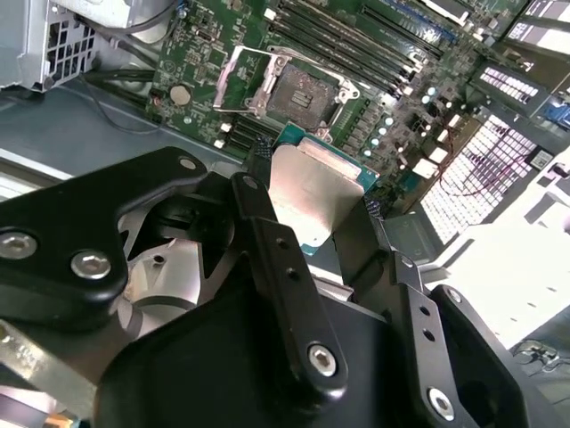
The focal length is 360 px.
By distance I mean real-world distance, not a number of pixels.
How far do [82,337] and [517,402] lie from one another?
0.09 meters

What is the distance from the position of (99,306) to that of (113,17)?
0.26 m

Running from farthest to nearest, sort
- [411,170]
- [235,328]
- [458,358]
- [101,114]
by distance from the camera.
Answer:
[411,170], [101,114], [458,358], [235,328]

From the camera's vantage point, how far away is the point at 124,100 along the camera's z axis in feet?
1.24

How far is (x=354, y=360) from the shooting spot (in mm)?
74

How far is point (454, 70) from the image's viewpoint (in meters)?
0.35

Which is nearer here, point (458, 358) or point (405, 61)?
point (458, 358)

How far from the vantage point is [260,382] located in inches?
2.41

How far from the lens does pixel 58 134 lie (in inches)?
11.28

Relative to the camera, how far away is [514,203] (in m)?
0.26

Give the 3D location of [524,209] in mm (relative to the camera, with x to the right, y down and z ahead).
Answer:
(177, -2, 258)

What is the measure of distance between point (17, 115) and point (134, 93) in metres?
0.12

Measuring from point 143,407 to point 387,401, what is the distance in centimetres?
4.6

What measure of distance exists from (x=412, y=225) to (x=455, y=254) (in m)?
0.07

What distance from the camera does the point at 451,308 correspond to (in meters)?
0.10

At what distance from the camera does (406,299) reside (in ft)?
0.31

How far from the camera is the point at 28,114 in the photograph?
0.29 m

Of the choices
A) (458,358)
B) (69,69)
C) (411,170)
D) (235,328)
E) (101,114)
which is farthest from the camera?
(411,170)

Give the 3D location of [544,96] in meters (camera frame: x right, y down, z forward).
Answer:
(0.192, -0.085, 0.256)

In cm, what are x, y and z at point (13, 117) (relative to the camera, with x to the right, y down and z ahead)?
(-21.3, -7.5, 27.6)

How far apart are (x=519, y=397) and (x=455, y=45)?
341 mm

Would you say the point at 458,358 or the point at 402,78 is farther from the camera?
the point at 402,78

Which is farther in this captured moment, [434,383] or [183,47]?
[183,47]
